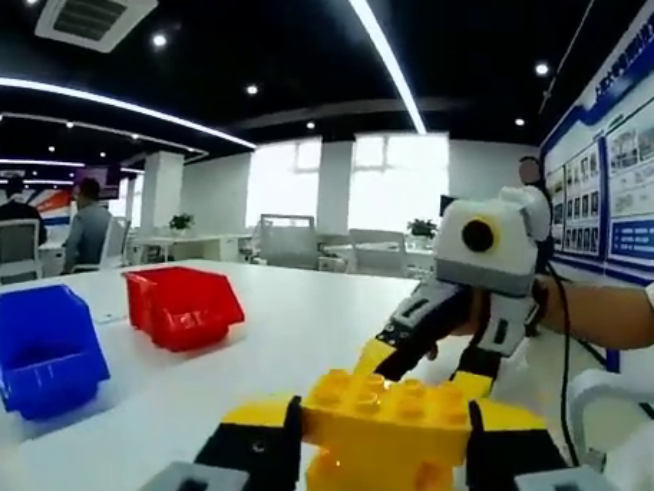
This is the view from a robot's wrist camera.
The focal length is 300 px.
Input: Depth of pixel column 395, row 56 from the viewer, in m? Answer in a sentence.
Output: The distance from the camera to pixel column 395, row 56 comes out to 2.42 metres.
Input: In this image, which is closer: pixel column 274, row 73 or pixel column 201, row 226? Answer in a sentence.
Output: Of pixel column 201, row 226 and pixel column 274, row 73, the one nearer the lens is pixel column 274, row 73.
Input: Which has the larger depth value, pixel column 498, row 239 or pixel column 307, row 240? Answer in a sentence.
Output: Of the two, pixel column 498, row 239 and pixel column 307, row 240, the farther is pixel column 307, row 240.
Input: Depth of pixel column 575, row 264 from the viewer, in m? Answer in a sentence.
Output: Pixel column 575, row 264 is at a depth of 2.29 metres.
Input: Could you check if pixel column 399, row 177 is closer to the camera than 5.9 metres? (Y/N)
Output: Y
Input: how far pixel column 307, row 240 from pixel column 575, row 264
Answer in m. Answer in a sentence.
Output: The segment joining pixel column 307, row 240 and pixel column 575, row 264 has a length of 2.64 metres.
